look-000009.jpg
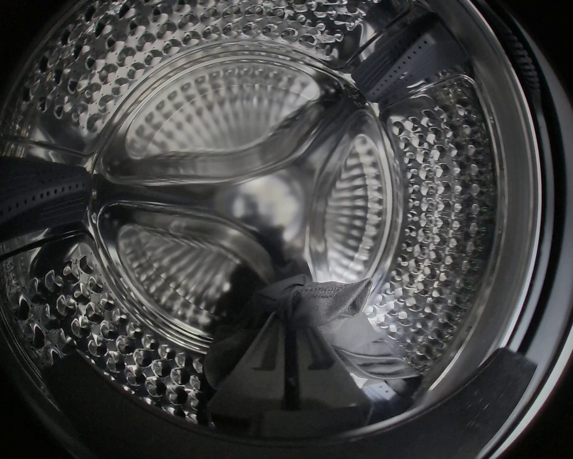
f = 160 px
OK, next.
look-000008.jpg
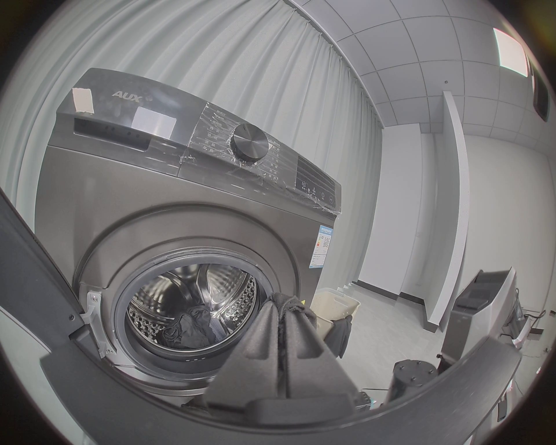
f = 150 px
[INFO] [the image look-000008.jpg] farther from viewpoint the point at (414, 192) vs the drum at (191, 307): The point at (414, 192)
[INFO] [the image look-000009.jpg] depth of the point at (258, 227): 18.4 centimeters
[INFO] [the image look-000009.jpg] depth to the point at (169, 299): 17.5 centimeters
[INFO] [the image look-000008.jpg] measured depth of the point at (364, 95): 168.5 centimeters
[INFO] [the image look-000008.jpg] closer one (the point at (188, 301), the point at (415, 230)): The point at (188, 301)
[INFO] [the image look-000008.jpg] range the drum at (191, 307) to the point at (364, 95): 308.4 centimeters
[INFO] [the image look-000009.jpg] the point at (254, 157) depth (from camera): 16.7 centimeters
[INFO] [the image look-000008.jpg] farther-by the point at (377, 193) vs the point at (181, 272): 175.1 centimeters
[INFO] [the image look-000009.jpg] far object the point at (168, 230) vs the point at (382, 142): The point at (382, 142)
